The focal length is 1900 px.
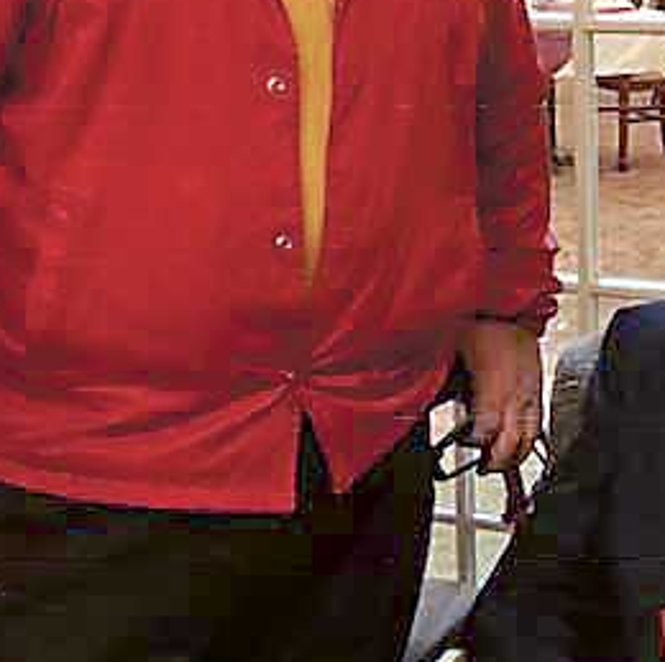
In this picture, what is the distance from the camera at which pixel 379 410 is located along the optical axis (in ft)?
5.33

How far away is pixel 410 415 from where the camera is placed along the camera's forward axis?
1674 mm

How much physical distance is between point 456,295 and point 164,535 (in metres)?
0.33

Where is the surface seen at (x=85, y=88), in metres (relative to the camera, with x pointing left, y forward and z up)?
(0.19, 1.47, 0.19)

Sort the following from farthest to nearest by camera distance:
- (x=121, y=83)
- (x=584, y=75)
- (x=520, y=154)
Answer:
1. (x=584, y=75)
2. (x=520, y=154)
3. (x=121, y=83)

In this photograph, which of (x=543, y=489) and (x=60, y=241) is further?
(x=543, y=489)

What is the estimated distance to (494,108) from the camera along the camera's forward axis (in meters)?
1.73

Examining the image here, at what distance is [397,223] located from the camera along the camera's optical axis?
1.58 m

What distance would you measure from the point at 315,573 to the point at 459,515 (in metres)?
0.79

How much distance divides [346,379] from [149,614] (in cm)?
25

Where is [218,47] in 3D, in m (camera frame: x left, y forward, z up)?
(0.09, 1.48, 0.22)

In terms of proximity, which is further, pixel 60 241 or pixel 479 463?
pixel 479 463

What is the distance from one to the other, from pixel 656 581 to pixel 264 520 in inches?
13.9

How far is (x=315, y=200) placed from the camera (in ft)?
5.02

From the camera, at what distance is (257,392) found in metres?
1.56

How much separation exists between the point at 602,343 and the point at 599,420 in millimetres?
94

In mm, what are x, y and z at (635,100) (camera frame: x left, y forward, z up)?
(-355, 2194, 269)

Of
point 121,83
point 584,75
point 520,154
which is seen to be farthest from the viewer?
point 584,75

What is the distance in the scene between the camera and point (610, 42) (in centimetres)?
221

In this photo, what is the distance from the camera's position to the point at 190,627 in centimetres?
160

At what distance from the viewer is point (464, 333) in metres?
1.78

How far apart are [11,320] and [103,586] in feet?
0.75

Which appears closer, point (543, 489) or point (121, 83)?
point (121, 83)
